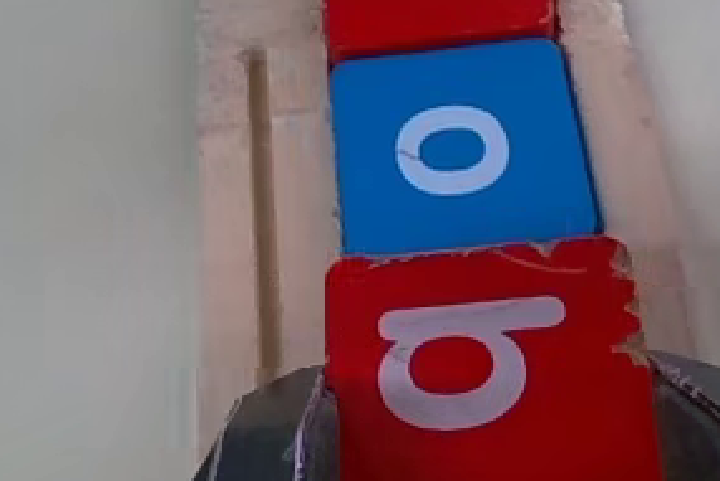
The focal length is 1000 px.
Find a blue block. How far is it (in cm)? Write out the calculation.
Position in the image: (459, 139)
Edges: (337, 158), (581, 136)
Apparent size = √((581 − 337)² + (158 − 136)²) = 245 px
Actual size ≈ 3.1 cm
Distance from the camera = focal length × actual size / apparent size = 1000 × 3.1 / 245 = 12.7 cm
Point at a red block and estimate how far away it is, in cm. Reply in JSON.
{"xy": [487, 371], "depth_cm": 9.8}
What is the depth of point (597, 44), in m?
0.138
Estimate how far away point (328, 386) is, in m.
0.099
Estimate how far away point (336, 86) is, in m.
0.132
